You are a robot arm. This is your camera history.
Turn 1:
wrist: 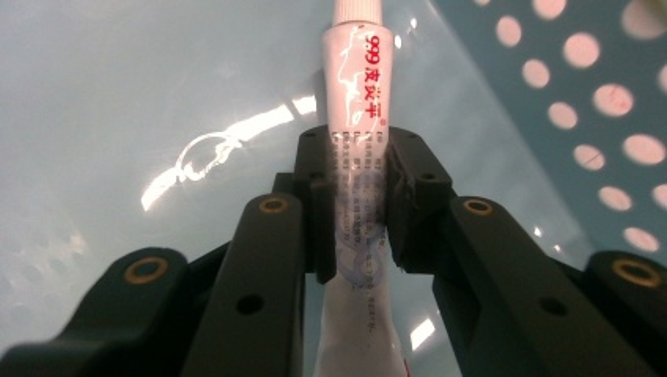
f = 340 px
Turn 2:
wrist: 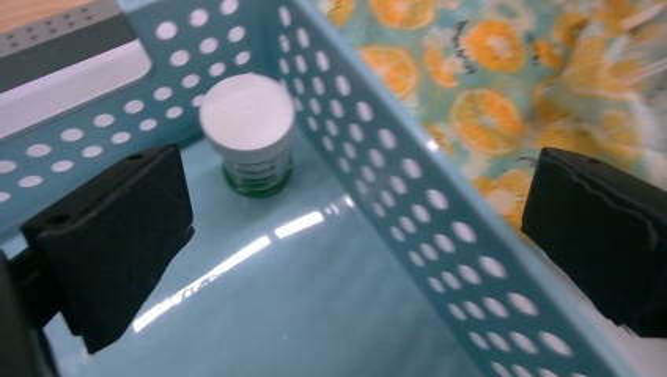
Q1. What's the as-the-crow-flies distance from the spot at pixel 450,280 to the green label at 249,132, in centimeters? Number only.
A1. 11

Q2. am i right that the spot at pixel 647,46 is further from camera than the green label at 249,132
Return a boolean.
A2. True

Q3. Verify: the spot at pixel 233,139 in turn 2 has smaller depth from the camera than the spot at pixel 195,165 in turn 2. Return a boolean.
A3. True

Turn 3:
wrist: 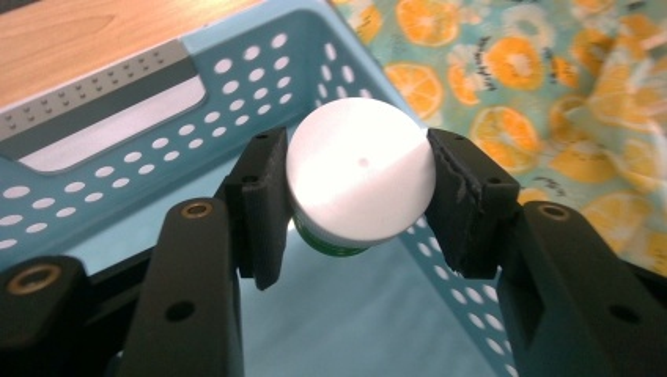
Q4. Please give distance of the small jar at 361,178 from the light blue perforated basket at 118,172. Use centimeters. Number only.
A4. 15

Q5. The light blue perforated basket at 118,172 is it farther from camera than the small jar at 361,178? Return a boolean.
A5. True

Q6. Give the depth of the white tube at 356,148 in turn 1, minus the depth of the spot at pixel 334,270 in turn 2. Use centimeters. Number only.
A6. -9

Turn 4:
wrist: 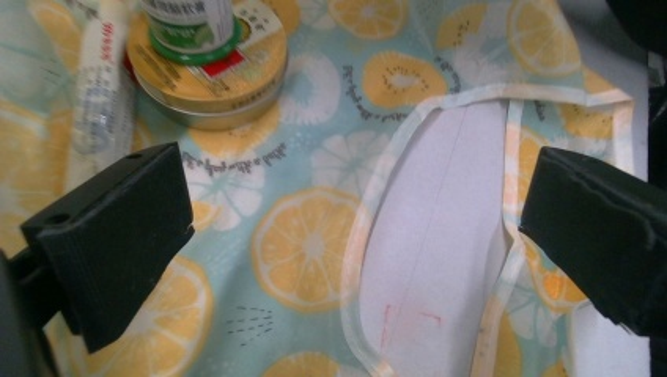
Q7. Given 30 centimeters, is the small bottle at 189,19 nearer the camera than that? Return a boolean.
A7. True

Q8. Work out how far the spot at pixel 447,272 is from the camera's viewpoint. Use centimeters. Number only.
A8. 15

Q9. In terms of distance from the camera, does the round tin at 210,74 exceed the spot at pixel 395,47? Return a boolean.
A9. False

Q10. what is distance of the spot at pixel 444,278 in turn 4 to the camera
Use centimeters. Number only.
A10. 15

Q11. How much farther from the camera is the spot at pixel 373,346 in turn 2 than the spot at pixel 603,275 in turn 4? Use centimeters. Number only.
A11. 10

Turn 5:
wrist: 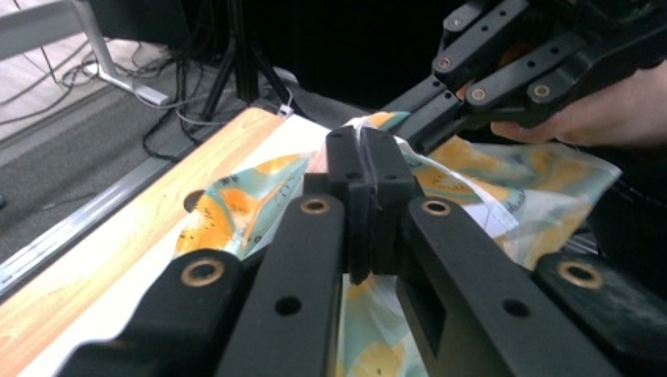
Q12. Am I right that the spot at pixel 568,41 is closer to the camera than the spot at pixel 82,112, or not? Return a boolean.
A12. True

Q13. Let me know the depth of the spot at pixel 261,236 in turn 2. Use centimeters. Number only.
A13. 18

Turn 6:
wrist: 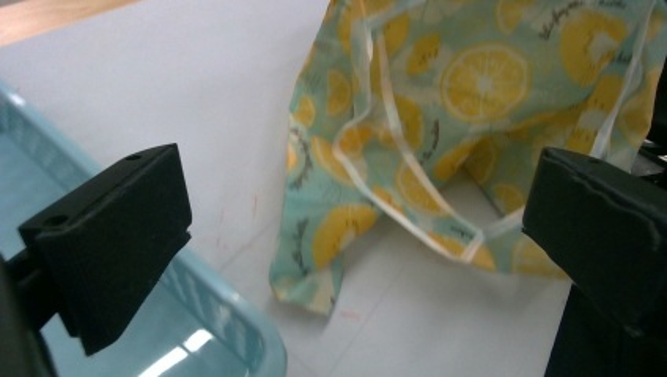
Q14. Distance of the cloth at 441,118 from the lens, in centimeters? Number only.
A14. 25

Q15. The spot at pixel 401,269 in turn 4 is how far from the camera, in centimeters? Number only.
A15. 15

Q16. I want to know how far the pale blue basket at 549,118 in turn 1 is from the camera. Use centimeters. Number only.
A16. 10

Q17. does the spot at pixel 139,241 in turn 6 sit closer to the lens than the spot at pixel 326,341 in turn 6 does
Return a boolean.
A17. True

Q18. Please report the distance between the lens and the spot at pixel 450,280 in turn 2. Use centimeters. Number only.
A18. 15

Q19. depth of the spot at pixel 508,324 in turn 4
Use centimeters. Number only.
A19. 14

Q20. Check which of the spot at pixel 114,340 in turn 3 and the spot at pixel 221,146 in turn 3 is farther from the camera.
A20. spot at pixel 221,146 in turn 3

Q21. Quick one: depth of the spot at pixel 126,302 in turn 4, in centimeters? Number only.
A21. 7

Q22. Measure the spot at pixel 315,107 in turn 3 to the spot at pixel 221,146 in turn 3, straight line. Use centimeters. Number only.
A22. 6

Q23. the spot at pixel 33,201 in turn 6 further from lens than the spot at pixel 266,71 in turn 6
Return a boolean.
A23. False

